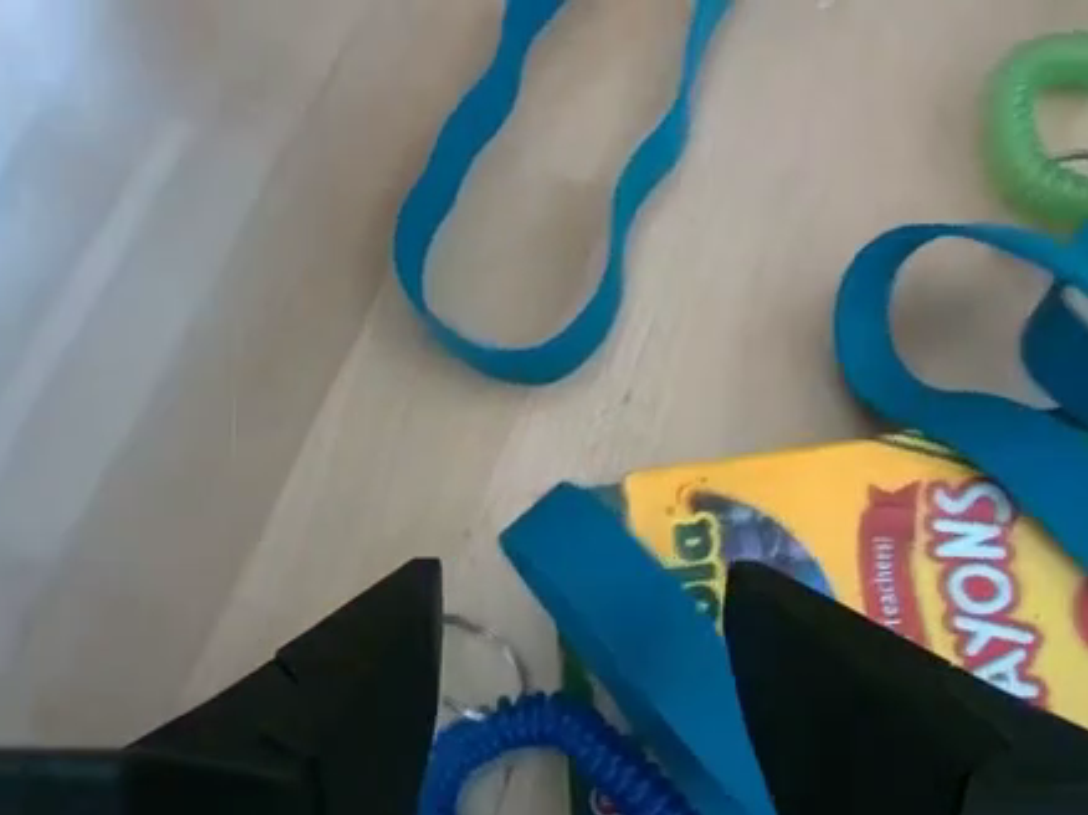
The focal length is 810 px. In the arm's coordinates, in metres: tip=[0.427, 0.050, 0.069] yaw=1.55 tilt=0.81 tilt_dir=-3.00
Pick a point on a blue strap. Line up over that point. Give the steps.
Blue strap: at (634, 634)
Where the gripper would land: (594, 640)
Gap right in the picture: about 0.006 m
Gap up in the picture: about 0.000 m
Picture right, in the arm's axes = (cos(yaw), sin(yaw)) = (cos(1.55), sin(1.55)) = (0.021, 1.000)
Picture up, in the arm's axes = (-sin(yaw), cos(yaw)) = (-1.000, 0.021)
Move = gap right * picture right + gap up * picture up = 0.006 * (0.021, 1.000) + 0.000 * (-1.000, 0.021) = (0.000, 0.006) m
Target = tip + move = (0.427, 0.050) + (0.000, 0.006) = (0.427, 0.056) m
Distance to move = sqrt(0.000^2 + 0.006^2) = 0.006 m
Already lined up (within 0.02 m)? 0.006 < 0.02, so yes
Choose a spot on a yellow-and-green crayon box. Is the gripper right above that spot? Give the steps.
Yellow-and-green crayon box: at (895, 597)
Where the gripper would land: (594, 640)
Gap right in the picture: about 0.051 m
Gap up in the picture: about 0.007 m
Picture right, in the arm's axes = (cos(yaw), sin(yaw)) = (cos(1.55), sin(1.55)) = (0.021, 1.000)
Picture up, in the arm's axes = (-sin(yaw), cos(yaw)) = (-1.000, 0.021)
Move = gap right * picture right + gap up * picture up = 0.051 * (0.021, 1.000) + 0.007 * (-1.000, 0.021) = (-0.006, 0.051) m
Target = tip + move = (0.427, 0.050) + (-0.006, 0.051) = (0.421, 0.101) m
Distance to move = sqrt((-0.006)^2 + 0.051^2) = 0.051 m
Lined up (within 0.02 m)? 0.051 >= 0.02, so no
